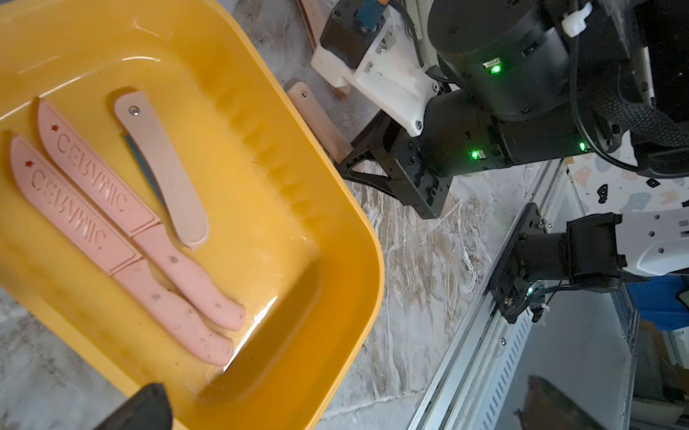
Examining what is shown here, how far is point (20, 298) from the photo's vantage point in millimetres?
141

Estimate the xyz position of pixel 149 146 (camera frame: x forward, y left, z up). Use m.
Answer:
(0.221, 0.121, 0.040)

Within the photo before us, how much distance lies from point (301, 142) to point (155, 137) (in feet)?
0.301

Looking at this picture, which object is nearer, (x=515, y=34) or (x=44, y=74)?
(x=515, y=34)

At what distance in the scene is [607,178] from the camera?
707 millimetres

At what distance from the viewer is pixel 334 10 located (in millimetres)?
221

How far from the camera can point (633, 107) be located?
158 mm

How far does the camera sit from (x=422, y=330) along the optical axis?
390 millimetres

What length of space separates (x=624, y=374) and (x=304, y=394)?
911 mm

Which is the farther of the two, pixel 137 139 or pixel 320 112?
pixel 320 112

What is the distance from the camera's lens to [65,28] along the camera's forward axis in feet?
0.564

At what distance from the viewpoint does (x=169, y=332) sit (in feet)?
0.737

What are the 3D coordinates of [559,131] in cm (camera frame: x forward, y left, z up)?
(19.2, -11.7, 4.3)

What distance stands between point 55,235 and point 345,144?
0.221m

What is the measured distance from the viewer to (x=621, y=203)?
0.715 meters

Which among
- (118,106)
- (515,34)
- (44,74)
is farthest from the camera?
(118,106)

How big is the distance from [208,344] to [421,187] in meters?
0.172
